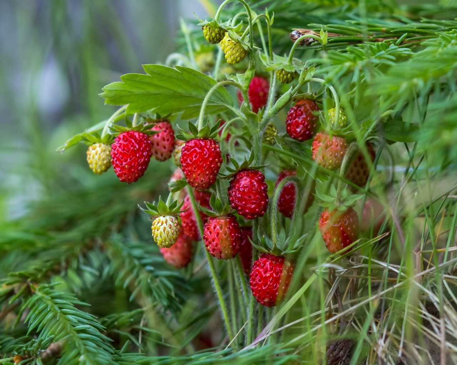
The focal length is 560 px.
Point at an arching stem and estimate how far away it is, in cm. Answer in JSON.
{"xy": [209, 96], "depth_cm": 15.3}
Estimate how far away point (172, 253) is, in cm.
19.0
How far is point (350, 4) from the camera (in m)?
0.216
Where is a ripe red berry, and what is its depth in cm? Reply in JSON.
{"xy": [270, 278], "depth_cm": 14.9}
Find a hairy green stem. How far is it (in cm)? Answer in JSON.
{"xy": [212, 265], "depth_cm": 16.8}
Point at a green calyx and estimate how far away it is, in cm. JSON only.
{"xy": [281, 243], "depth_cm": 15.4}
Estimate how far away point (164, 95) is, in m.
0.163
